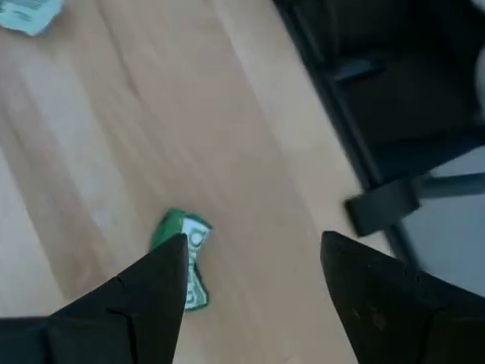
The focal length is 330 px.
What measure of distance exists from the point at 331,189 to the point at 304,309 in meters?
0.072

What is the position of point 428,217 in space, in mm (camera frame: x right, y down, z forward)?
(157, 30, 284)

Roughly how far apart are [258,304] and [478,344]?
131 millimetres

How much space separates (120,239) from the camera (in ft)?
0.504

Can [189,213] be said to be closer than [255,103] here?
Yes

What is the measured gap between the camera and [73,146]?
6.07 inches

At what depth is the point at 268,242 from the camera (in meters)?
0.182

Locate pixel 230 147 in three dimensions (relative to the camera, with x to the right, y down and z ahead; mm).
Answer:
(-7, -19, 185)

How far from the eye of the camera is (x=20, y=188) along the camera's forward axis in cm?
14.2

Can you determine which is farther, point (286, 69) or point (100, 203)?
point (286, 69)

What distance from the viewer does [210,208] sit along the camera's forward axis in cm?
17.4

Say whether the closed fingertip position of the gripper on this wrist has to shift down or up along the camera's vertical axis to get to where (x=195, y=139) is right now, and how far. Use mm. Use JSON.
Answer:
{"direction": "up", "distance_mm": 44}

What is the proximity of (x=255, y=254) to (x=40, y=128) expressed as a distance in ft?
0.412

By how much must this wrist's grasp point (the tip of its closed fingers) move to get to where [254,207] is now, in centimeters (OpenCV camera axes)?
(0.3, -0.6, 7.3)

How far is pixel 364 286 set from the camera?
0.082 metres

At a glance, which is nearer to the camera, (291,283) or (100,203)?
(100,203)

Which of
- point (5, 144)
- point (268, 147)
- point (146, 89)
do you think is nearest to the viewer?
point (5, 144)

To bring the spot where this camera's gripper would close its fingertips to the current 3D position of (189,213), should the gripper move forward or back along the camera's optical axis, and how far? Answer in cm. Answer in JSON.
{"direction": "forward", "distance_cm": 5.6}

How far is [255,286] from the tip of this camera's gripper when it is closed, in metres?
0.073

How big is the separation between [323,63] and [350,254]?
16.7 centimetres

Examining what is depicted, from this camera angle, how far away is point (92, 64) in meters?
0.166

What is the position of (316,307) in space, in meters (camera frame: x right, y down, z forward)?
(0.041, 0.071, 0.185)

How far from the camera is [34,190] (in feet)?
0.473

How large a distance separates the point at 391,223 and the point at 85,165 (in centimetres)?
17.8

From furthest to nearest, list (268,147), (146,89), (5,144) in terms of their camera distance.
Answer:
(268,147) > (146,89) > (5,144)

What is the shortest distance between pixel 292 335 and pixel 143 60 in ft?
0.557

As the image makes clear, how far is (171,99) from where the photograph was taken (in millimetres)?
178
